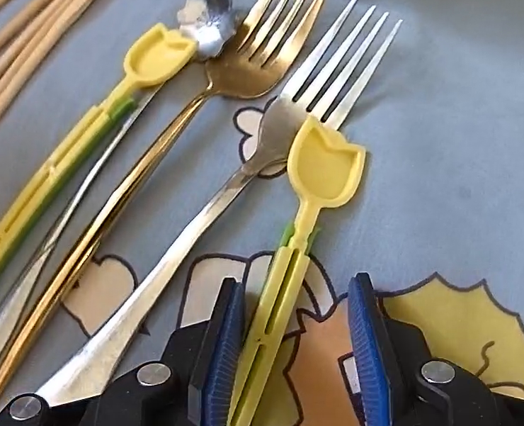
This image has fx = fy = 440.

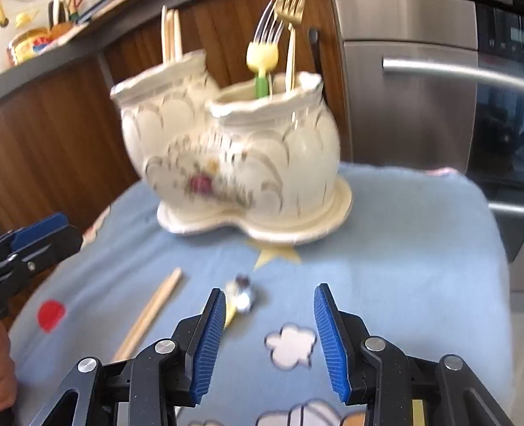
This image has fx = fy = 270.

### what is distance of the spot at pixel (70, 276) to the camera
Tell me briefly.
Estimated at 24.3 centimetres.

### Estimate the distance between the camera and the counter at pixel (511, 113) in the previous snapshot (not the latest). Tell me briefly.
It's 13.9 centimetres away.

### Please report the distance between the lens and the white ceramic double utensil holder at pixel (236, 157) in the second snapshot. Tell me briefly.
Estimated at 16.5 centimetres.

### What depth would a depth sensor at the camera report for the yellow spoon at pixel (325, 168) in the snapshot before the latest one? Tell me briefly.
It's about 13.7 centimetres away.

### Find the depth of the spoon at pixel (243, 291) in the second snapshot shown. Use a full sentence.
The camera is 18.1 centimetres from the spoon at pixel (243, 291) in the second snapshot shown.

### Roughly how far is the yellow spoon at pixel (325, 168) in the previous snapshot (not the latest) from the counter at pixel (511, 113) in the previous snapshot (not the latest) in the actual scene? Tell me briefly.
I get 7.5 centimetres.

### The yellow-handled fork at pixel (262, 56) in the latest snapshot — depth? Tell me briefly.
Looks like 18.6 centimetres.

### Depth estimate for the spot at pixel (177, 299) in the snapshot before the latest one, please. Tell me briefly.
Around 13.3 centimetres.

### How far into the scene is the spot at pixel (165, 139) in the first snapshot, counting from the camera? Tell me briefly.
It's 14.5 centimetres away.

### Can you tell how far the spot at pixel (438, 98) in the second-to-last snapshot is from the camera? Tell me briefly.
That's 14.3 centimetres.

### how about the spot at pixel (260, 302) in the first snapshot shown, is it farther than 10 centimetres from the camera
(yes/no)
yes

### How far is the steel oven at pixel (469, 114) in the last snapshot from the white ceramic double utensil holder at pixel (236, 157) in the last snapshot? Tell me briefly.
I'd say 37.0 centimetres.

